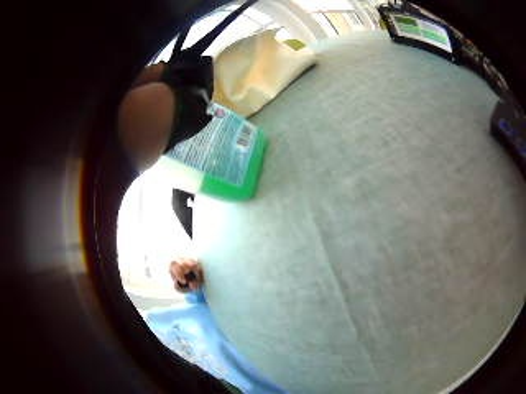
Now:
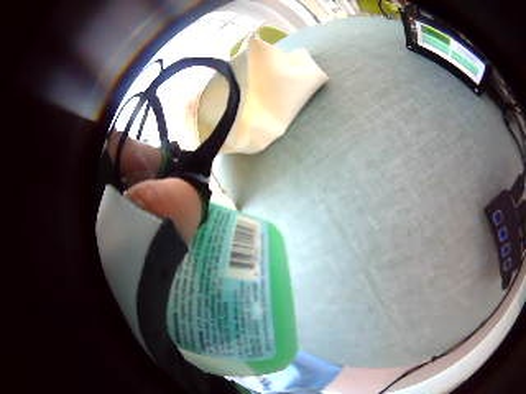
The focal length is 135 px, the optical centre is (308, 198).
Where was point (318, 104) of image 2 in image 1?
[307, 77]
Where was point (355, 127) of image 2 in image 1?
[331, 83]
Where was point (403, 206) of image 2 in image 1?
[371, 125]
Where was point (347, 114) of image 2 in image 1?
[327, 78]
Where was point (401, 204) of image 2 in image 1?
[369, 124]
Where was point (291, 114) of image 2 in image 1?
[285, 82]
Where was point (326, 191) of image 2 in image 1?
[294, 127]
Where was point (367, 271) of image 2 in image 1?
[325, 212]
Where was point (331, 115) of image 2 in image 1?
[314, 81]
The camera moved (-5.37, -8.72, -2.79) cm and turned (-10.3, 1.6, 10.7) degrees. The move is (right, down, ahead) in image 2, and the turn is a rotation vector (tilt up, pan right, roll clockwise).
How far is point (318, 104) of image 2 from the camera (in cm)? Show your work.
Same point in image 1: (307, 77)
Lens distortion: too large to triangulate
Depth ≈ 14.3 cm
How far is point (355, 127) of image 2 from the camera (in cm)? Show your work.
Same point in image 1: (331, 83)
Lens distortion: too large to triangulate
Depth ≈ 12.4 cm
